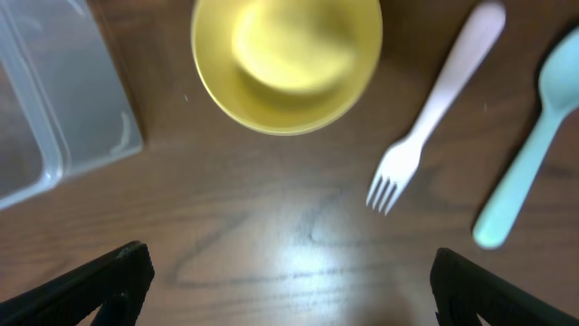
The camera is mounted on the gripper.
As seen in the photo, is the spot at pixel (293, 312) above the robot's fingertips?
No.
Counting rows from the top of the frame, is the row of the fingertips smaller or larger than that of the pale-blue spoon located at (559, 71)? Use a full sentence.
The row number is larger for the fingertips.
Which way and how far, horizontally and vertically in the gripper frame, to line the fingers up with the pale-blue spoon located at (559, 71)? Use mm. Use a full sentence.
Move the gripper 179 millimeters to the right and 45 millimeters up.
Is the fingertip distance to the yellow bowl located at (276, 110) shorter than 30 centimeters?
Yes.
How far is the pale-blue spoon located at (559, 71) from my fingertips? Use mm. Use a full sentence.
The distance from the fingertips to the pale-blue spoon located at (559, 71) is 224 millimeters.
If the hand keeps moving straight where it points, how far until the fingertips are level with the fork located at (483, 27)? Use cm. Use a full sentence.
Along the gripper's pointing direction, the fork located at (483, 27) lies ahead of the fingertips by 14.4 centimeters.
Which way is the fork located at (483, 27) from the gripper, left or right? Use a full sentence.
Compared with the jaws, the fork located at (483, 27) is off to the right.
